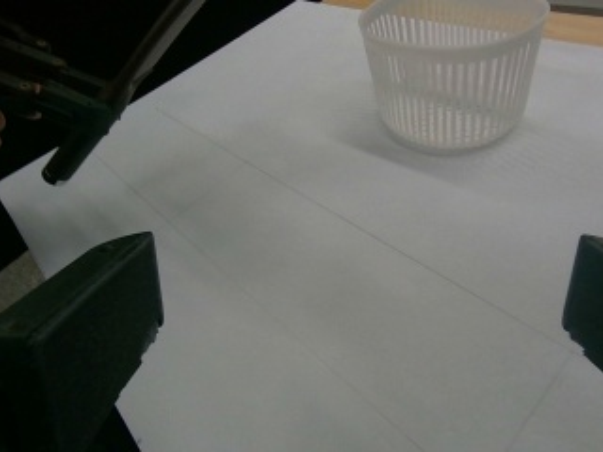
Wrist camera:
Q1. In terms of distance from the camera, does point column 400, row 304 exceed point column 575, row 420?
A1. Yes

Q2. Please compute the straight-line distance between point column 575, row 420 and point column 211, row 268. Round it.
A2. Just about 25 cm.

Q3. What's the distance to point column 211, row 268 from the camera position? Round it.
A3. Roughly 32 cm.

Q4. In terms of distance from the camera, does point column 362, row 81 exceed point column 432, row 242?
A4. Yes

